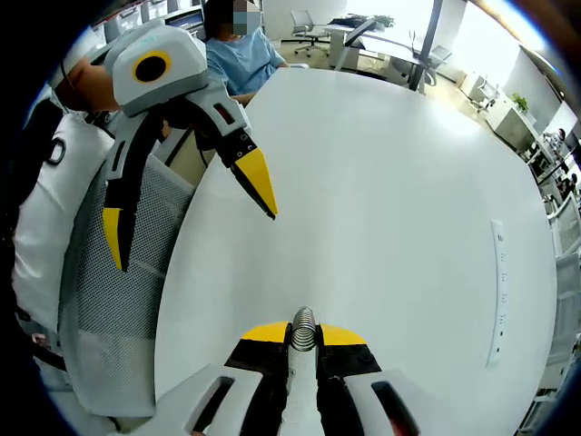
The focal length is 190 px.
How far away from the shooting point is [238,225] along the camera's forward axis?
9.92 inches

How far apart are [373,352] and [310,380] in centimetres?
8.3

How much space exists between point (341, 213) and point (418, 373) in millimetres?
258

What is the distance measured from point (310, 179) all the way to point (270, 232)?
0.324ft

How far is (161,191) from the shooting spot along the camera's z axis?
9.12 inches

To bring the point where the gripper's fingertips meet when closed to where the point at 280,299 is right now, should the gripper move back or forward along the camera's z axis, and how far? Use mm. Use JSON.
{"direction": "forward", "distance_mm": 93}

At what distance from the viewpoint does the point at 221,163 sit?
0.294 metres

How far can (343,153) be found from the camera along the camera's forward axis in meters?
0.293

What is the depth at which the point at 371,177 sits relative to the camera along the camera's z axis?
0.276 meters

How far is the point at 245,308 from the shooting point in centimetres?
21.5

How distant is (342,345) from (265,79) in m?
0.931

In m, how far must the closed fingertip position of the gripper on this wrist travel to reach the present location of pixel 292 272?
0.105

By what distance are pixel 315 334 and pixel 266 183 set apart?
0.099 meters

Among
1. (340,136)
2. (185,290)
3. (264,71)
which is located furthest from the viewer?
(264,71)

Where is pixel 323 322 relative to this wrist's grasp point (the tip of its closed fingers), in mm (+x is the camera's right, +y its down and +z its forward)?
(25, 44, 83)

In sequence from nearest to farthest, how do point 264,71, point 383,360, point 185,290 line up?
point 383,360 < point 185,290 < point 264,71

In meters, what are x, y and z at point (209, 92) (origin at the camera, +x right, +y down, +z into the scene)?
(-0.067, -0.105, 0.104)

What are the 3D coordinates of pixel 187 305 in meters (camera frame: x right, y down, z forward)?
(-0.150, 0.098, 0.214)

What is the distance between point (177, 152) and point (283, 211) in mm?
1431

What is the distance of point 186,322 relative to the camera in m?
0.206

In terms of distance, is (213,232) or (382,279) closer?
(382,279)

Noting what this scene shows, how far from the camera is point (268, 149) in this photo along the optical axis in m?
0.299

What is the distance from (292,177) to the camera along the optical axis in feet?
0.909

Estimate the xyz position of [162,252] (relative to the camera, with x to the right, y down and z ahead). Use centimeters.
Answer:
(-21.6, 3.1, 24.7)

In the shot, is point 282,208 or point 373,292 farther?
point 282,208

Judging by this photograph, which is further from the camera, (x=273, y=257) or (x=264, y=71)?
(x=264, y=71)

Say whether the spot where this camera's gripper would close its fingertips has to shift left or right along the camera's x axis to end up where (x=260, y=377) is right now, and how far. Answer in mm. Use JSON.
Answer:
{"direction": "left", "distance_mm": 17}
